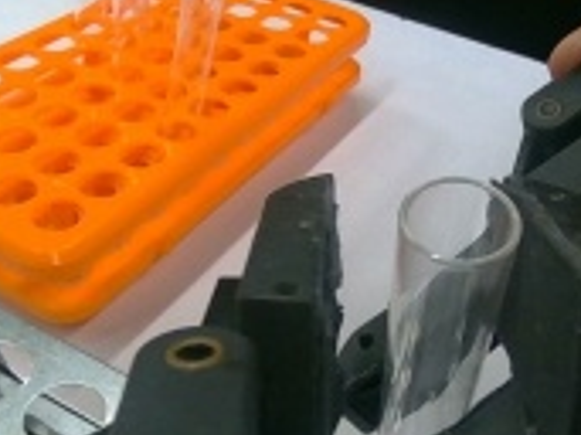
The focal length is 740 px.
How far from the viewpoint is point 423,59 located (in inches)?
18.66

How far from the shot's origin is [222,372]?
7.3 cm

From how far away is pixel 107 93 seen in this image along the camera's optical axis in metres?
0.33

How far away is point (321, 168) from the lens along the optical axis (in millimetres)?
378

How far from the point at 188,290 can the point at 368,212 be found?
98mm

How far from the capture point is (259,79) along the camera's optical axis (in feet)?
1.14

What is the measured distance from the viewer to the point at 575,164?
0.14 metres

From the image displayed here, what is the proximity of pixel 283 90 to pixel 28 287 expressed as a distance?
14.3 cm

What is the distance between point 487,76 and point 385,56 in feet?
0.22

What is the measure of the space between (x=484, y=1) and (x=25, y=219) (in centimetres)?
96.5

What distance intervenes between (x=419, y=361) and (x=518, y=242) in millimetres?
23

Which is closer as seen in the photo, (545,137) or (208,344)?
(208,344)

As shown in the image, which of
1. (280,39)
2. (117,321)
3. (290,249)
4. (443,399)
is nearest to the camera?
(290,249)

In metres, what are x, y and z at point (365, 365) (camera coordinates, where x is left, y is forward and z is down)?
(-0.015, 0.145, 0.029)

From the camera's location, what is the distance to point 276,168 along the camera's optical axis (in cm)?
37.6

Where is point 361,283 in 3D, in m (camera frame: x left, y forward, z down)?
(-0.031, 0.317, 0.029)

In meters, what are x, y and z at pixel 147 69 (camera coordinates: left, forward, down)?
(0.065, 0.345, -0.068)

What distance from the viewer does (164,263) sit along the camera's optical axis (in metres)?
0.32

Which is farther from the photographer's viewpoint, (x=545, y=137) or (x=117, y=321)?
(x=117, y=321)

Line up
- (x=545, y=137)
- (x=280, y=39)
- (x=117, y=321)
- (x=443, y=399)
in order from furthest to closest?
(x=280, y=39) → (x=117, y=321) → (x=545, y=137) → (x=443, y=399)

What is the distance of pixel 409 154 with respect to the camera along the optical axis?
39.2cm

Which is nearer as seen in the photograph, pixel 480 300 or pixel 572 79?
pixel 480 300

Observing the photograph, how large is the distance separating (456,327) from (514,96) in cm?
37.6
